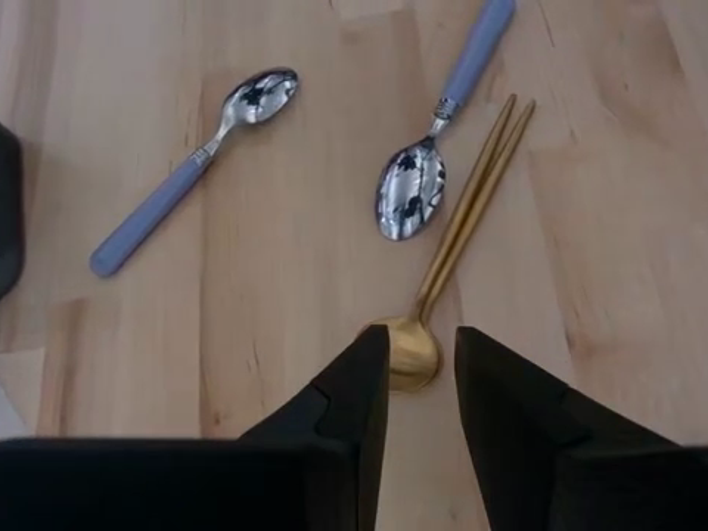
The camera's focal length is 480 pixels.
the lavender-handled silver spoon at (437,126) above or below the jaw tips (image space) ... above
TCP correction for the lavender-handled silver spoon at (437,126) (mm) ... 18 right; 40 up
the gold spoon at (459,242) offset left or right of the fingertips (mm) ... 27 right
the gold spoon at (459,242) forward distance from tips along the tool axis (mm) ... 138
